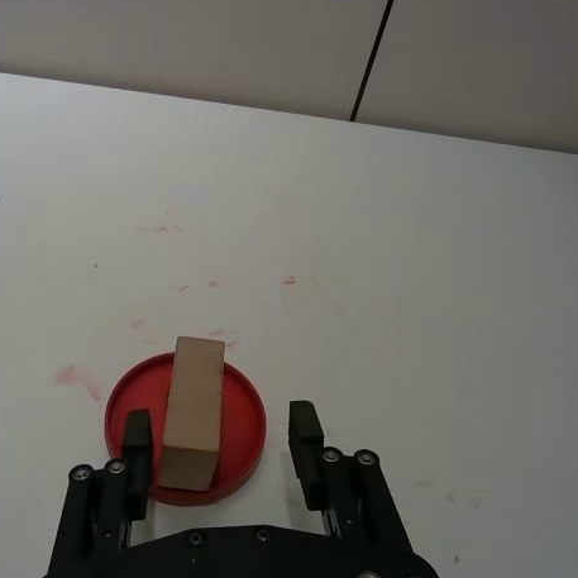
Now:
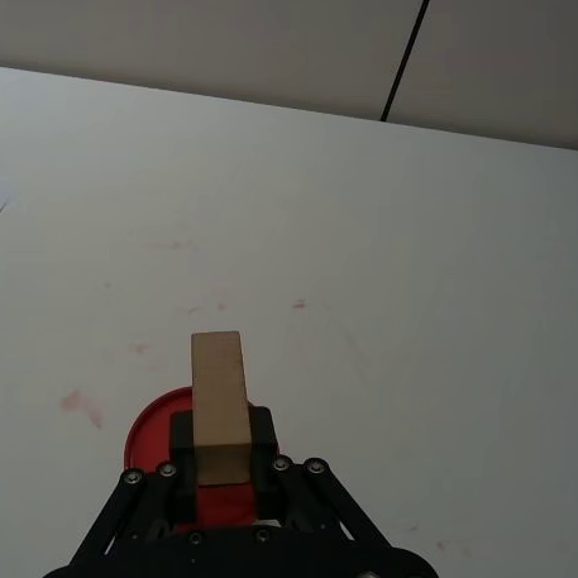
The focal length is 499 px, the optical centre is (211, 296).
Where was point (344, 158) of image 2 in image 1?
[320, 152]
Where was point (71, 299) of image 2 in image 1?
[61, 279]
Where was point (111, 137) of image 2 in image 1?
[93, 132]
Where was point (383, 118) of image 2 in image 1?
[352, 118]
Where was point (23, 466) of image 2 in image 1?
[19, 439]
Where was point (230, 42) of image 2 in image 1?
[205, 46]
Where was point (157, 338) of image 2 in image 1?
[150, 314]
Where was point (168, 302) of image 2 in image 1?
[160, 282]
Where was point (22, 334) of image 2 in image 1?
[11, 313]
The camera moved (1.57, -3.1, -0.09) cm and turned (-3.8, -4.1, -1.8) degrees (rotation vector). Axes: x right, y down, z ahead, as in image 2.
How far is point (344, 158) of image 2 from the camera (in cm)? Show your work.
Match in image 1: (320, 152)
Lens distortion: small
With the camera's turn undone = (320, 152) rotated by (3.8, 4.1, 1.8) degrees = (366, 116)
Shift in y = 116 − 158 = -42 px
Pixels from centre = 116 − 296 = -180 px
Depth = (focal length × move down − pixels from centre × move ahead) ÷ shift = (499 × (-3.1) − (-180) × (-0.09)) ÷ (-42) = (-1546.9 − 16.2) ÷ (-42) = -1563.1 ÷ (-42) = 37.2 cm
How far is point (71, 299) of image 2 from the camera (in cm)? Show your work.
Match in image 1: (61, 279)
Lens distortion: small
With the camera's turn undone = (61, 279) rotated by (3.8, 4.1, 1.8) degrees = (100, 242)
Shift in y = 242 − 299 = -57 px
Pixels from centre = 242 − 296 = -54 px
Depth = (focal length × move down − pixels from centre × move ahead) ÷ shift = (499 × (-3.1) − (-54) × (-0.09)) ÷ (-57) = (-1546.9 − 4.86) ÷ (-57) = -1551.76 ÷ (-57) = 27.2 cm
